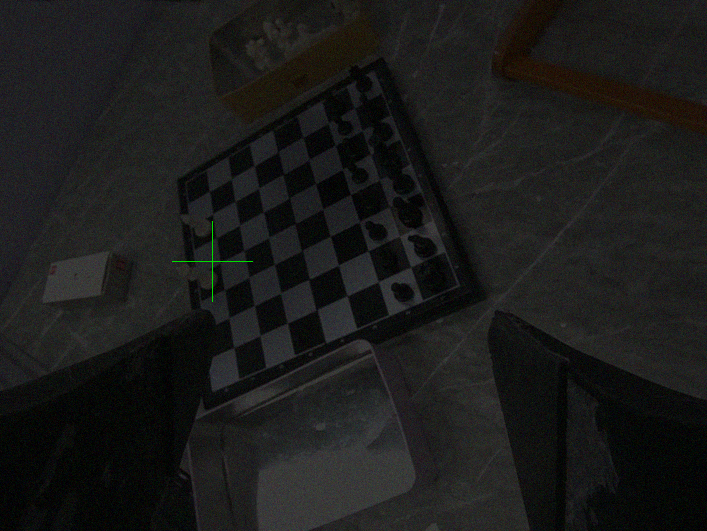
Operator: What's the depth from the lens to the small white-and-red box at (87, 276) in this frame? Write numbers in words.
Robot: Fifty-seven centimetres
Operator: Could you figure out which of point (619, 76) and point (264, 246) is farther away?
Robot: Point (264, 246)
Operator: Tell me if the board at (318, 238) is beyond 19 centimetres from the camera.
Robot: Yes
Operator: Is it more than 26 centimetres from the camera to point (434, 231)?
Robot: Yes
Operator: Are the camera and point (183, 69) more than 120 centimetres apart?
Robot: No
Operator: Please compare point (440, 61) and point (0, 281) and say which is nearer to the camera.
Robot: Point (440, 61)
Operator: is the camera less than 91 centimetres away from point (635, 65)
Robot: Yes
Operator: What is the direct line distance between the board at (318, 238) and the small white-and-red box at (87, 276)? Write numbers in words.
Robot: Thirty centimetres
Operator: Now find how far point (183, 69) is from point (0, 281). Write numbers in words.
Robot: Forty-one centimetres
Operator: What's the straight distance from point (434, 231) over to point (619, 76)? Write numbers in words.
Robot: Twenty centimetres
